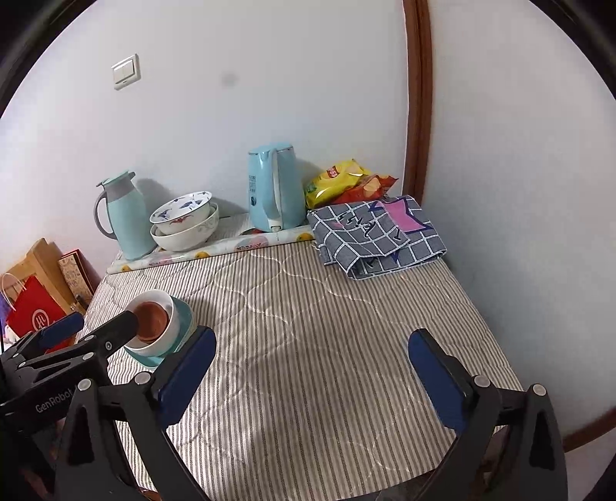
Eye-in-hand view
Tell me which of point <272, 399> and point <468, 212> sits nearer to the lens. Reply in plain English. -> Comparing how far point <272, 399> and point <468, 212> are from the camera, the nearer is point <272, 399>.
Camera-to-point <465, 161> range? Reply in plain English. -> Point <465, 161> is at a depth of 455 millimeters.
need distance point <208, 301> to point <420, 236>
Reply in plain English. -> Point <208, 301> and point <420, 236> sit about 464 millimeters from each other.
